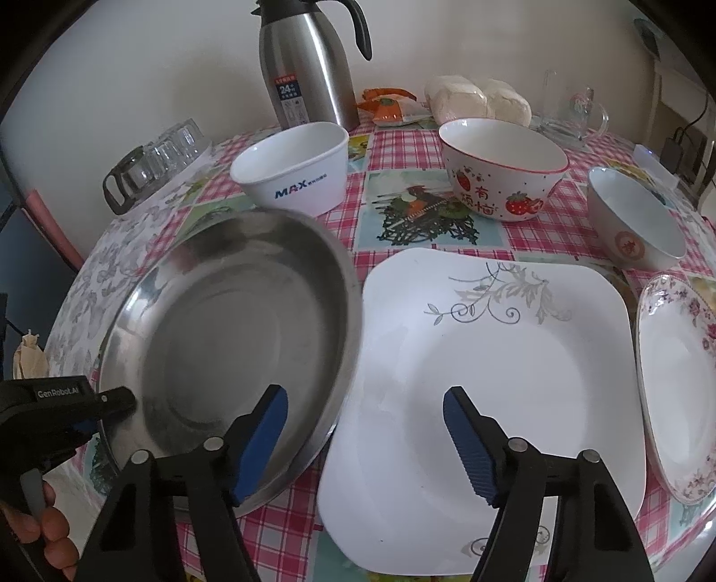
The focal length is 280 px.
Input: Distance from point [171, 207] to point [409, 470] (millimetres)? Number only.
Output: 471
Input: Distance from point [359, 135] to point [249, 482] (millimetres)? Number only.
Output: 407
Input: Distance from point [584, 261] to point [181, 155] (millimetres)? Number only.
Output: 651
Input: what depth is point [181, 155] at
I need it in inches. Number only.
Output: 15.4
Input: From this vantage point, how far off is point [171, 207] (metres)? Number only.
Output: 0.340
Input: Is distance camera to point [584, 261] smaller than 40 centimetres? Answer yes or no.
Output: Yes
